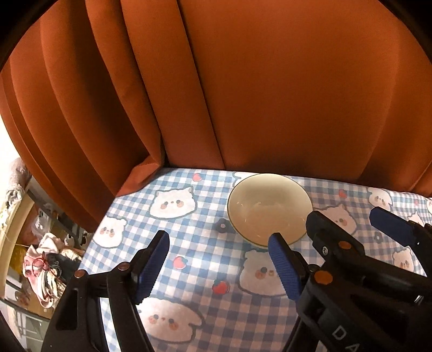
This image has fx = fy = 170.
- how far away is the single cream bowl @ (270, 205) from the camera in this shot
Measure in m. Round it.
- 0.27 metres
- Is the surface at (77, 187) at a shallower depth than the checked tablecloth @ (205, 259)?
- no
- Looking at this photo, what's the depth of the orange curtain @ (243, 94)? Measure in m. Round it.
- 0.23 metres
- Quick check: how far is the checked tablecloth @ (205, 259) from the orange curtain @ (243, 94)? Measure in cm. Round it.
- 27 centimetres
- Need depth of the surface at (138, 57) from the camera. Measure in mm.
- 171 millimetres
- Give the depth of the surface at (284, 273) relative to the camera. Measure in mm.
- 80 millimetres
